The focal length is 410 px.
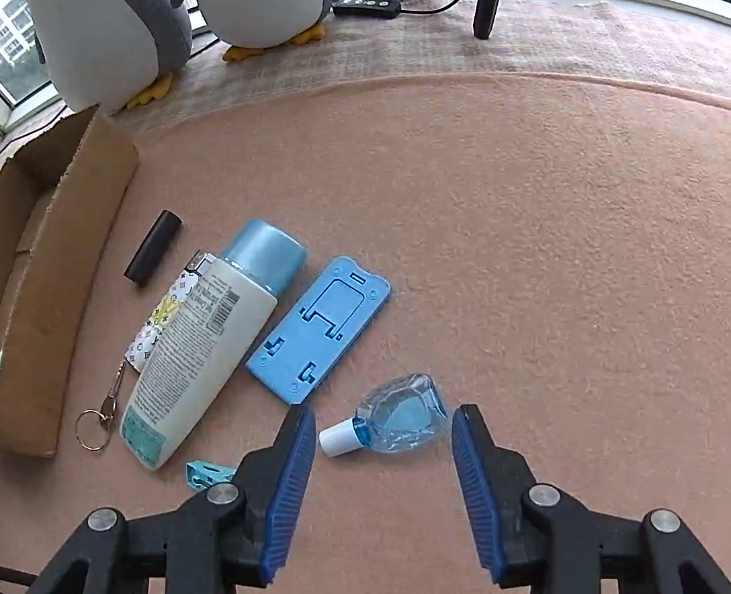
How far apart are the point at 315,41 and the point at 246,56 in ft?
0.24

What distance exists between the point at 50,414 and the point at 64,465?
0.03m

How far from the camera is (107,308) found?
0.24 meters

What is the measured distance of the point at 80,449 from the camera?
199 mm

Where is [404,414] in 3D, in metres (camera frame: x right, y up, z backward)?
(0.016, -0.050, -0.171)

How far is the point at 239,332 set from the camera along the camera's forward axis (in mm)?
195

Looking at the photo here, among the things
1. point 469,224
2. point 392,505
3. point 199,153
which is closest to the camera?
point 392,505

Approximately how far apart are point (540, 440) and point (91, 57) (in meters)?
0.49

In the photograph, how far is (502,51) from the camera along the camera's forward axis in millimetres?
284

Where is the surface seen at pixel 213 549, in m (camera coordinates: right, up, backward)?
(-0.028, -0.045, -0.061)

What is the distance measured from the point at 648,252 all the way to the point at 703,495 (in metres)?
0.14

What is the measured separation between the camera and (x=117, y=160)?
0.28 meters

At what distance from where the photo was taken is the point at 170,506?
177 mm

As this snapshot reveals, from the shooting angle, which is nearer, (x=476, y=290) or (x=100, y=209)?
(x=476, y=290)

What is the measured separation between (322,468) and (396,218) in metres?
0.14

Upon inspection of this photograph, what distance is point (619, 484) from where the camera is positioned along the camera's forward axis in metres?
0.15

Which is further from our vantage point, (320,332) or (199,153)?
(199,153)

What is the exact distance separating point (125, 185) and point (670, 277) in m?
0.39

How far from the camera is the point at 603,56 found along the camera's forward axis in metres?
0.27

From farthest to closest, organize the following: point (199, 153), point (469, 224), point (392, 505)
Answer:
point (199, 153) > point (469, 224) > point (392, 505)

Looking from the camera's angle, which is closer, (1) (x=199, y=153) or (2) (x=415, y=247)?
(2) (x=415, y=247)

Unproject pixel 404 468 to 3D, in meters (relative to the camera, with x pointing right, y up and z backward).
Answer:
(0.017, -0.076, -0.173)

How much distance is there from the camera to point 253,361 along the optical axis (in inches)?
7.88
